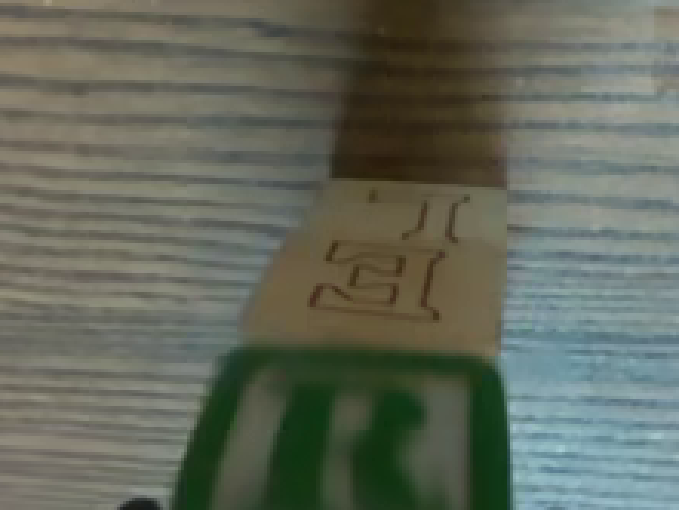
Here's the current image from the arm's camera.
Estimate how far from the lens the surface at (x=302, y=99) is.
Around 6.5 inches.
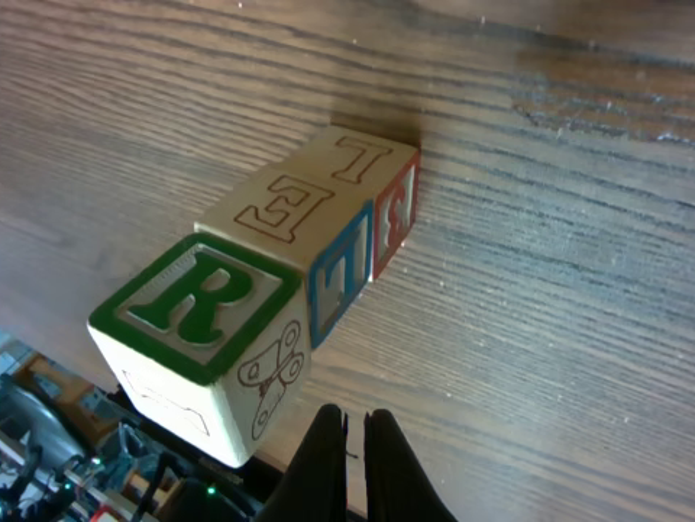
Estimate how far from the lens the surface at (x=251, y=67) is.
Around 5.8 inches.
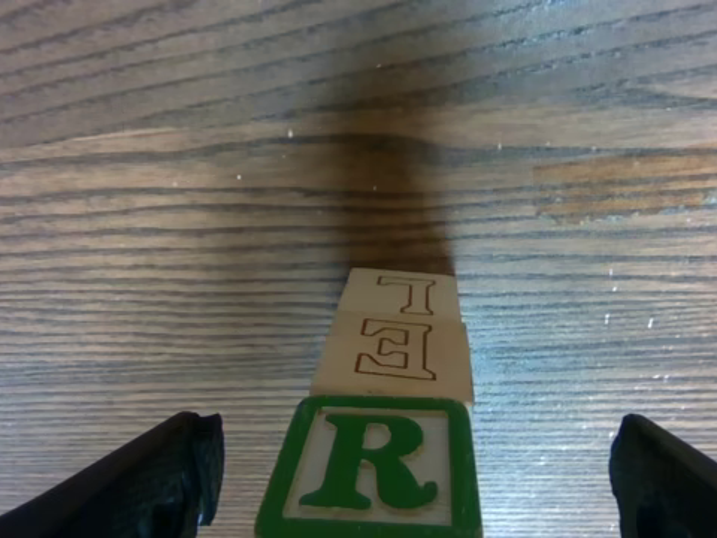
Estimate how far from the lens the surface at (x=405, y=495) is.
Around 2.6 inches.
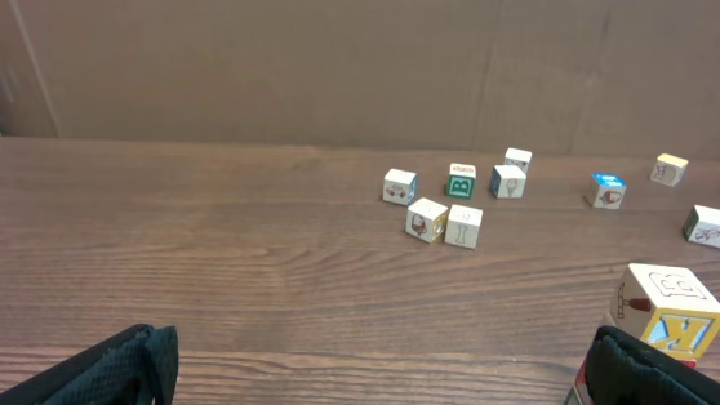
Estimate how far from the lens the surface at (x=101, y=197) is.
Around 18.6 inches.
